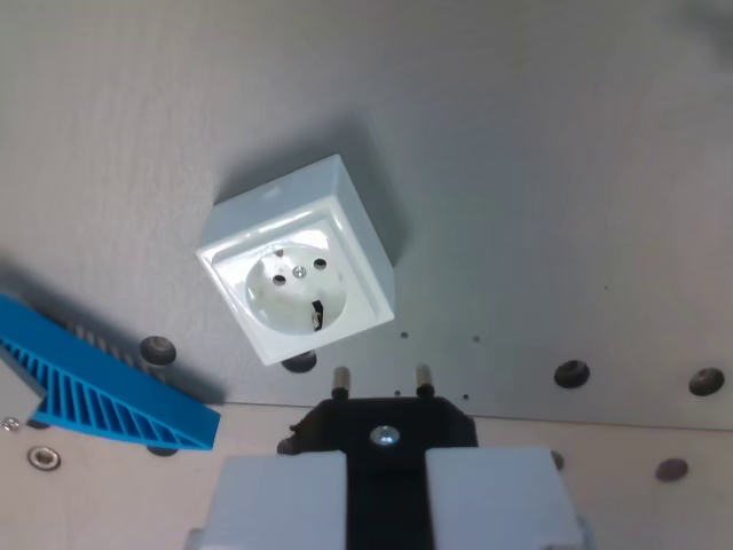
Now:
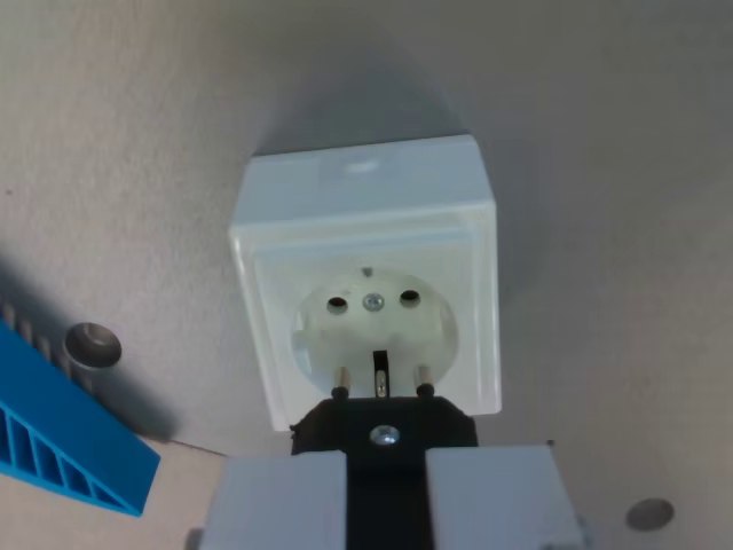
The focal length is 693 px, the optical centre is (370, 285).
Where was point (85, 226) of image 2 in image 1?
[130, 276]
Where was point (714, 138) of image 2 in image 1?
[486, 111]
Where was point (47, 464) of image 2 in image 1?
[145, 429]
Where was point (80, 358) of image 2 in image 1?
[152, 361]
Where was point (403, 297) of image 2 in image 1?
[316, 264]
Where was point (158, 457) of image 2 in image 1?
[219, 415]
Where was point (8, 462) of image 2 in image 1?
[120, 431]
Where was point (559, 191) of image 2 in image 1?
[405, 172]
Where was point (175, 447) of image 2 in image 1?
[229, 406]
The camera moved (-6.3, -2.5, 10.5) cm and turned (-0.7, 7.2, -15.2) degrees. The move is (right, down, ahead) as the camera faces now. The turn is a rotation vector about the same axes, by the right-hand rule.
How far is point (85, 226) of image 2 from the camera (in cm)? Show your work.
In image 1: (130, 276)
Lens distortion: small
With the camera's turn undone = (130, 276) rotated by (0.7, -7.2, 15.2) degrees = (41, 189)
Disparity in x = 41 − 85 = -44 px
Pixels from centre = 41 − 370 = -329 px
Depth = (focal length × move right − pixels from centre × move ahead) / disparity = (693 × (-6.3) − (-329) × 10.5) / (-44) = (-4365.9 − (-3454.5)) / (-44) = -911.4 / (-44) = 20.7 cm
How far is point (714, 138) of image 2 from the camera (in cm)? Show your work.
In image 1: (486, 111)
Lens distortion: small
With the camera's turn undone = (486, 111) rotated by (0.7, -7.2, 15.2) degrees = (441, 130)
Disparity in x = 441 − 714 = -273 px
Pixels from centre = 441 − 370 = 71 px
Depth = (focal length × move right − pixels from centre × move ahead) / disparity = (693 × (-6.3) − 71 × 10.5) / (-273) = (-4365.9 − 745.5) / (-273) = -5111.4 / (-273) = 18.7 cm
